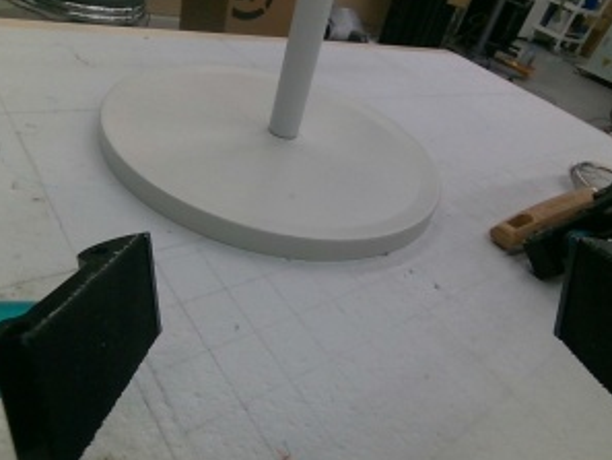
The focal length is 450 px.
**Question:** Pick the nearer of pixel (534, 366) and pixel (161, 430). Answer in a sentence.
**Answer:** Pixel (534, 366) and pixel (161, 430) differ in depth, and the closer of them is pixel (161, 430).

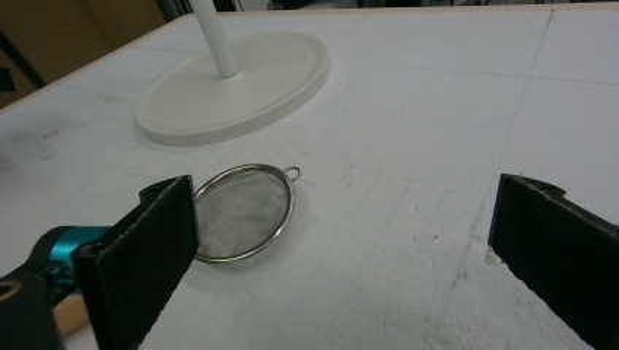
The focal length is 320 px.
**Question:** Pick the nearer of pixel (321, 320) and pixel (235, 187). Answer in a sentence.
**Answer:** Pixel (321, 320) and pixel (235, 187) differ in depth, and the closer of them is pixel (321, 320).

